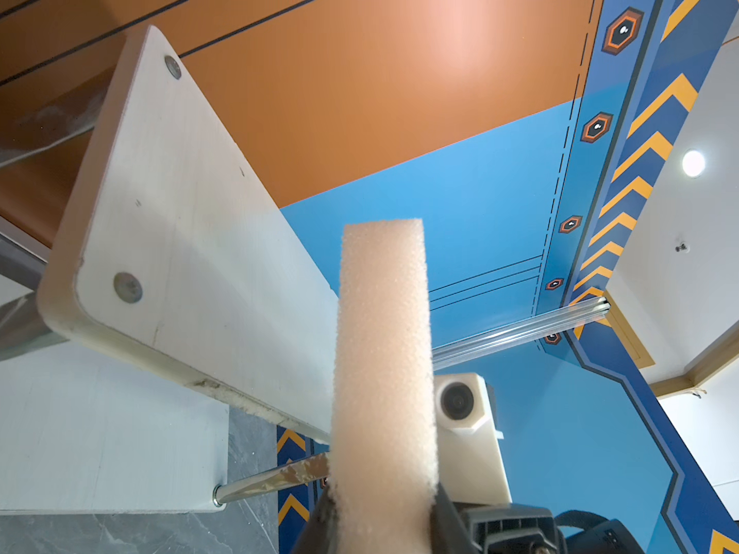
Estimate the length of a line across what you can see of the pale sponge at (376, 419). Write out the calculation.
Real size ≈ 2.7 cm
Endpoints: (332, 419), (435, 419)
Apparent size = 435 − 332 = 103 px
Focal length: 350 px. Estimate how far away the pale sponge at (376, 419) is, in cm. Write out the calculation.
Depth = focal length × real size ÷ apparent size = 350 × 2.7 ÷ 103 = 9.2 cm
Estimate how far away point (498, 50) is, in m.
0.405
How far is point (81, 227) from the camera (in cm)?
13.2
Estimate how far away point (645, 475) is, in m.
0.739
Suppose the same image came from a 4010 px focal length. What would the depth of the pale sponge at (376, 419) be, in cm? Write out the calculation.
Depth = focal length × real size ÷ apparent size = 4010 × 2.7 ÷ 103 = 105.1 cm
